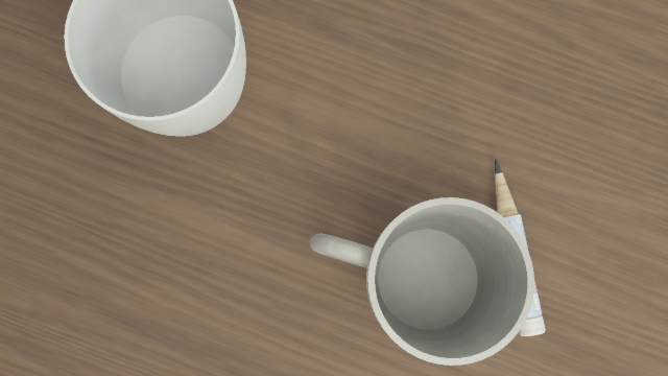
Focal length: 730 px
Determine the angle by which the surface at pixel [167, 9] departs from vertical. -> 9°.
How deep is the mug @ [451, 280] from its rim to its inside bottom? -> 8.8 cm.
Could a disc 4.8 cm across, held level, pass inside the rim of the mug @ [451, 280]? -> Yes.
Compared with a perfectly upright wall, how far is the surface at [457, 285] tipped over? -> 90°.
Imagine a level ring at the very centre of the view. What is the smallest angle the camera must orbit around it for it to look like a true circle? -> 7°.
